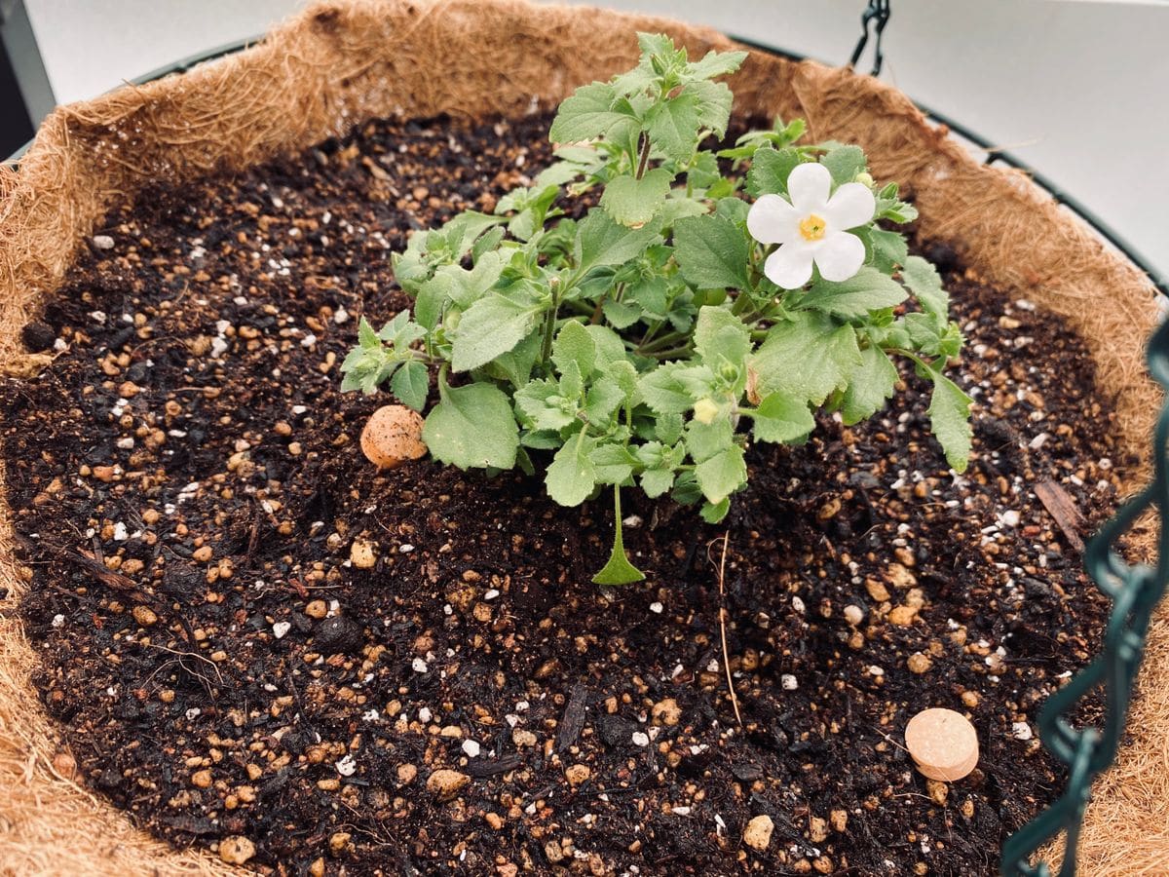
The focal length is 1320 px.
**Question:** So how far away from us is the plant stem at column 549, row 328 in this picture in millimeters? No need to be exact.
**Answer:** 299 mm

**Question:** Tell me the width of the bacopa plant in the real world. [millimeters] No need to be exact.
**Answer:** 126 mm

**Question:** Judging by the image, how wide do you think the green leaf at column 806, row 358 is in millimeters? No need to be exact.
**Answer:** 19 mm

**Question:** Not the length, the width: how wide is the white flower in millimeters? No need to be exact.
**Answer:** 25 mm

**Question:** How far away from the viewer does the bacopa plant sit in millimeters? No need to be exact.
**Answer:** 298 mm

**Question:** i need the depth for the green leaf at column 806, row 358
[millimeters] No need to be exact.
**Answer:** 268 mm

